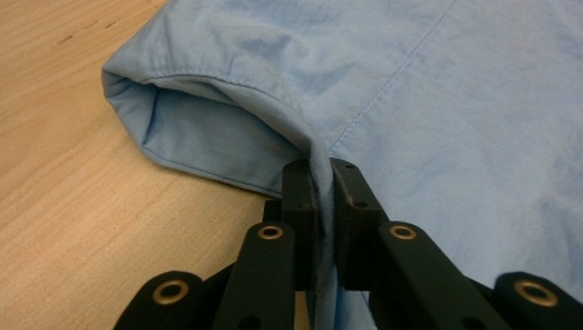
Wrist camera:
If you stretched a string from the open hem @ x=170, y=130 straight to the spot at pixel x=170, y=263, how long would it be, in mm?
roughly 46 mm

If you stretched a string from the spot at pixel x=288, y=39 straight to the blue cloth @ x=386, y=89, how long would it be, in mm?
roughly 52 mm

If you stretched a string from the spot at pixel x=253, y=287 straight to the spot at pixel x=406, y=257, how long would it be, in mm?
roughly 32 mm

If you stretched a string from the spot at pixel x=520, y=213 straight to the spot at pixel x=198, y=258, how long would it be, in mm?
roughly 117 mm

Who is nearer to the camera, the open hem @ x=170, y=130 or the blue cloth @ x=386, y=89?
The open hem is closer.

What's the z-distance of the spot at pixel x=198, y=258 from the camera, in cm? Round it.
It's 10 cm away.

